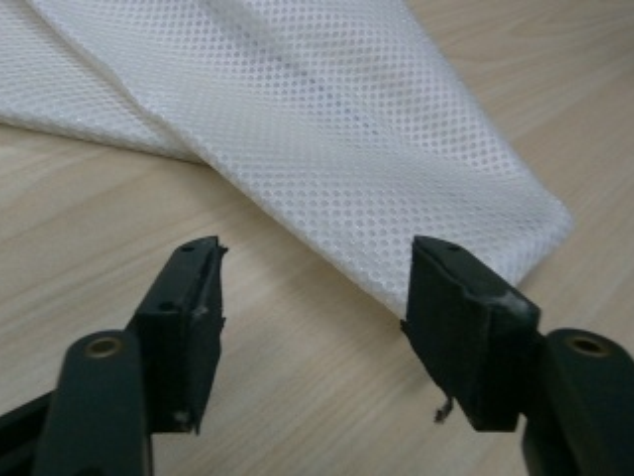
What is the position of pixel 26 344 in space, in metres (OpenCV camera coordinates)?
(-0.084, 0.031, 0.118)

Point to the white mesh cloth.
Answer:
(337, 127)

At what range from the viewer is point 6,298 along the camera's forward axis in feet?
0.402

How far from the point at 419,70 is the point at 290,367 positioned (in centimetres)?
16.9

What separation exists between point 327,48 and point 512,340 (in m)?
0.193

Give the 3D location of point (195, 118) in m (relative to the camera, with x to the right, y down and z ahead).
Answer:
(-0.054, -0.053, 0.185)

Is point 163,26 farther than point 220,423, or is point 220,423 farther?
point 163,26

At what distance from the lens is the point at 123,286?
13.8cm

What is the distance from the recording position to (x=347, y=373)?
0.148m

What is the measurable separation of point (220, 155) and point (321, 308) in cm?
7.4

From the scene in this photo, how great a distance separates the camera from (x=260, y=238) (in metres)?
0.168

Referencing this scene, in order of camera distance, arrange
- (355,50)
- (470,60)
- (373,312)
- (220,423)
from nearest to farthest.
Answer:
1. (220,423)
2. (373,312)
3. (355,50)
4. (470,60)

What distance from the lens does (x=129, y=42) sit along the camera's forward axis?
20.5 cm

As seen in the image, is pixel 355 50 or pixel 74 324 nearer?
pixel 74 324

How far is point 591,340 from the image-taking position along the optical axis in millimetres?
73

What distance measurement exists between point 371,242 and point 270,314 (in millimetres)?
49

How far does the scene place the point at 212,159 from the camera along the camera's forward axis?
0.174 meters

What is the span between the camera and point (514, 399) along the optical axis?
0.248 ft
